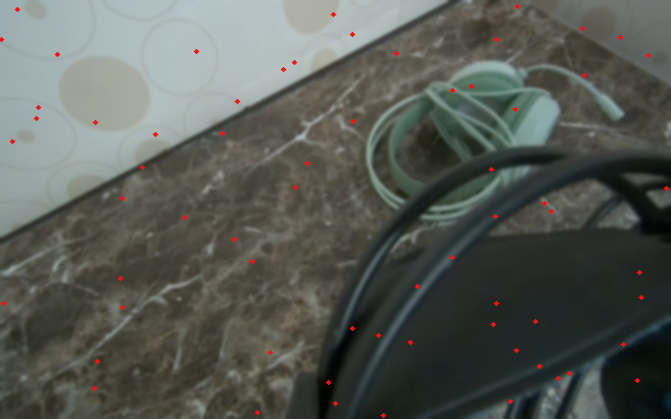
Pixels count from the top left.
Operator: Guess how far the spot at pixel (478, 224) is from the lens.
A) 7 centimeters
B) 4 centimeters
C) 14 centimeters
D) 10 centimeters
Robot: A) 7 centimeters
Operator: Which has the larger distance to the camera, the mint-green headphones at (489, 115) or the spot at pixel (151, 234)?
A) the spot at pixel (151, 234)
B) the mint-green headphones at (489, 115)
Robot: A) the spot at pixel (151, 234)
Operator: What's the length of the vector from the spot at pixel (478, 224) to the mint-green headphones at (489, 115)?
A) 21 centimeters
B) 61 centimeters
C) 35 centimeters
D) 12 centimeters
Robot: C) 35 centimeters
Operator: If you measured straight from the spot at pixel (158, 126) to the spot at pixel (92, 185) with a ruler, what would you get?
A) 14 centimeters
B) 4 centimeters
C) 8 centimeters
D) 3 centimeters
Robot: A) 14 centimeters
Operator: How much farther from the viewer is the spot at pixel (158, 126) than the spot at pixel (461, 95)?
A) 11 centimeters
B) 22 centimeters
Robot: A) 11 centimeters
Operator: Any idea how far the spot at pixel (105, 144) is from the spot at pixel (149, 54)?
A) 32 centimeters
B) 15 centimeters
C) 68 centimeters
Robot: B) 15 centimeters
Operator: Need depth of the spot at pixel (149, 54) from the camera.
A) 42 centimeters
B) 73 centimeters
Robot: A) 42 centimeters
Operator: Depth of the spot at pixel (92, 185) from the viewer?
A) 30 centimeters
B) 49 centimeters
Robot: B) 49 centimeters
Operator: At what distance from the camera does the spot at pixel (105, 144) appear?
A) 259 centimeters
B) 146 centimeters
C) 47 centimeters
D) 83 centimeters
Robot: C) 47 centimeters
